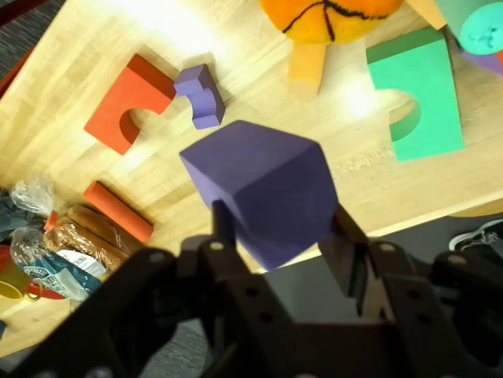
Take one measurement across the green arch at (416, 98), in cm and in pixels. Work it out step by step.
Physical span ≈ 15.3 cm
Edges: (402, 35), (430, 156)
Apparent span = √((430 − 402)² + (156 − 35)²) = 124 px
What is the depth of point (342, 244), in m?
0.14
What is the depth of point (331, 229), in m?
0.16
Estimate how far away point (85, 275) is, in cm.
91.5
